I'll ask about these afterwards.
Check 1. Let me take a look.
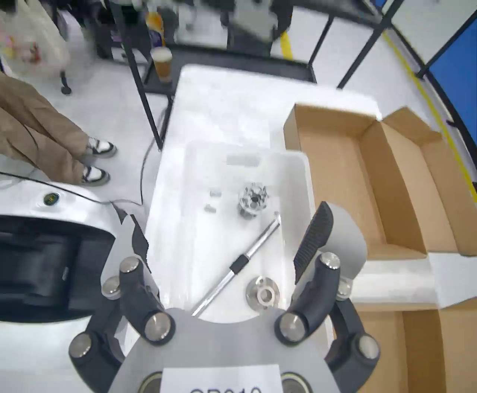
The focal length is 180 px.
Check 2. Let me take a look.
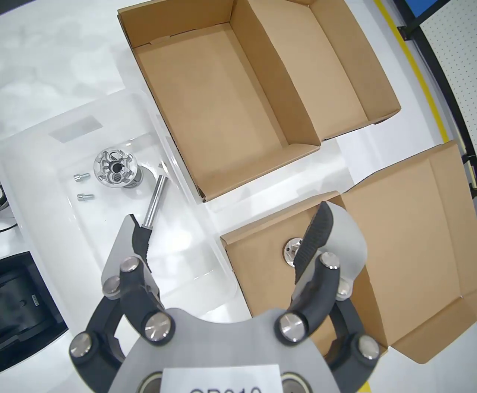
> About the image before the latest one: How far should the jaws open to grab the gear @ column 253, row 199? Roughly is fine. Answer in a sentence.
That'd be about 47 mm.
